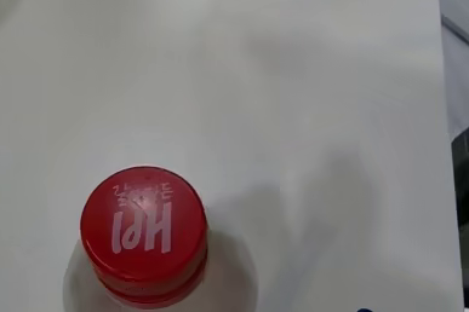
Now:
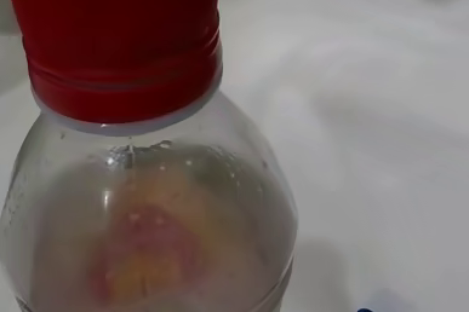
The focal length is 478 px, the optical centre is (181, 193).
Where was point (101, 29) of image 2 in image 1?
[155, 289]
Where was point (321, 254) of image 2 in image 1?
[266, 197]
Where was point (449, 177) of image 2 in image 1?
[362, 108]
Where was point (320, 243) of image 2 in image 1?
[264, 188]
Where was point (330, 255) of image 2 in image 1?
[273, 197]
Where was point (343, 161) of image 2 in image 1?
[276, 105]
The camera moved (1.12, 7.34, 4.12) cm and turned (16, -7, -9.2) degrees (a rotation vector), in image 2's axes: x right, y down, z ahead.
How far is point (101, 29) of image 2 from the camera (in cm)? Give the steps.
Match in image 1: (155, 289)
Lens distortion: small
With the camera's turn undone = (155, 289) rotated by (-16, 7, 9.2) degrees = (186, 438)
Parallax in y = 438 − 29 = 409 px
Pixels from centre = 438 − 193 = 245 px
Depth = (focal length × move down − pixels from centre × move ahead) ÷ parallax = (478 × 7.34 − 245 × 4.12) ÷ 409 = (3508.52 − 1009.4) ÷ 409 = 2499.12 ÷ 409 = 6.1 cm
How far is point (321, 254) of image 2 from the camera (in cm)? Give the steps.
Match in image 1: (266, 197)
Lens distortion: small
With the camera's turn undone = (266, 197) rotated by (-16, 7, 9.2) degrees = (320, 356)
Parallax in y = 356 − 254 = 102 px
Pixels from centre = 356 − 193 = 163 px
Depth = (focal length × move down − pixels from centre × move ahead) ÷ parallax = (478 × 7.34 − 163 × 4.12) ÷ 102 = (3508.52 − 671.56) ÷ 102 = 2836.96 ÷ 102 = 27.8 cm
